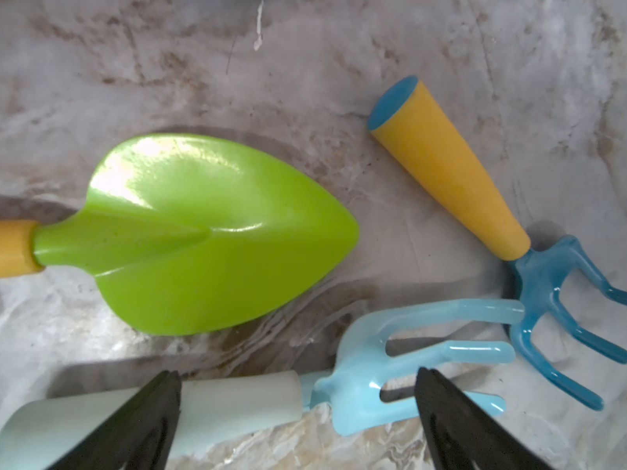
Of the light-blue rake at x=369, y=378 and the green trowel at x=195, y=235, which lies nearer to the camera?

green trowel

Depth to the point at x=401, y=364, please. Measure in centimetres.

14

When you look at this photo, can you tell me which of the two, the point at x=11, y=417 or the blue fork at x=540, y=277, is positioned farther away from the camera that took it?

blue fork at x=540, y=277

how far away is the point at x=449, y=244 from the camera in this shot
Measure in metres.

0.15

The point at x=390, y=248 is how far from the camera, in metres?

0.14

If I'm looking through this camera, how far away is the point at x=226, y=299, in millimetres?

106

